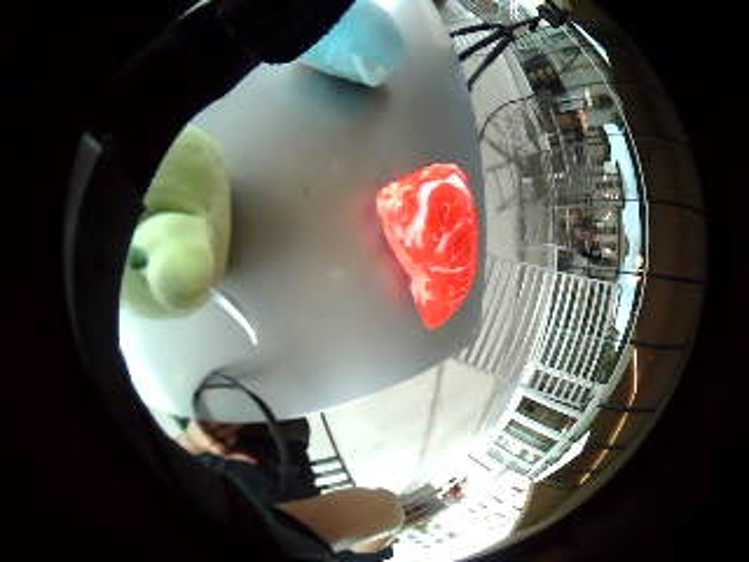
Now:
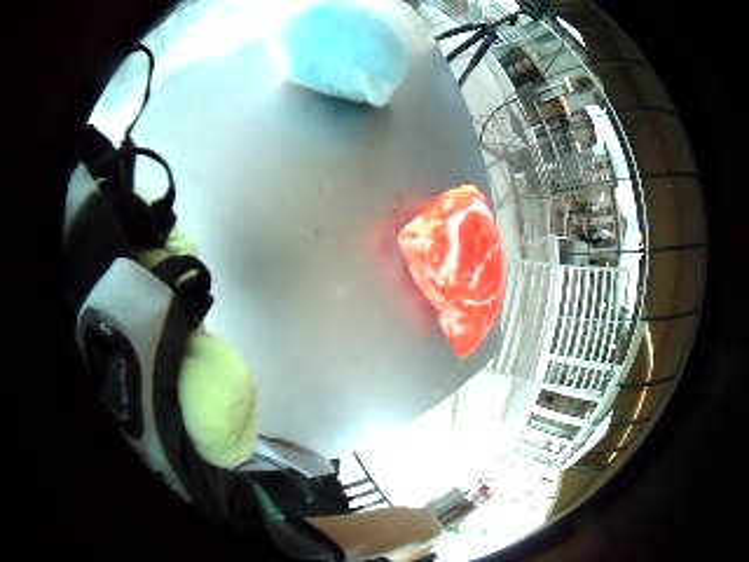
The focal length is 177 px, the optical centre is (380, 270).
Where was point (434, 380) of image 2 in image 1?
[404, 351]
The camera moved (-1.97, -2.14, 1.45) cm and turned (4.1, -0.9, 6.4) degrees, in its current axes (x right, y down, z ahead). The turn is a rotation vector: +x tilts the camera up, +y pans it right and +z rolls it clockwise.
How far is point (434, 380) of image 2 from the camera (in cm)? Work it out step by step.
Match in image 1: (404, 351)
Lens distortion: too large to triangulate
Depth ~ 18.9 cm
